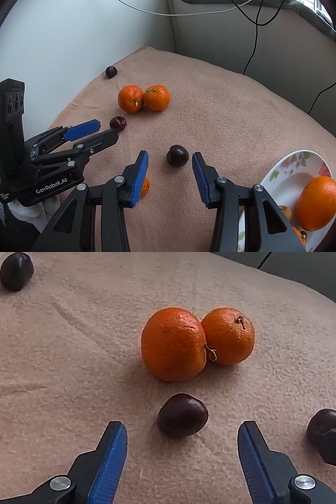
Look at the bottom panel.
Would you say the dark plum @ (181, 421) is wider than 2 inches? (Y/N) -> N
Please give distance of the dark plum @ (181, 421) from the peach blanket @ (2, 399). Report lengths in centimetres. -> Roughly 9 centimetres in a straight line.
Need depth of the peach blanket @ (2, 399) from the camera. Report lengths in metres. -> Looks like 0.12 metres.
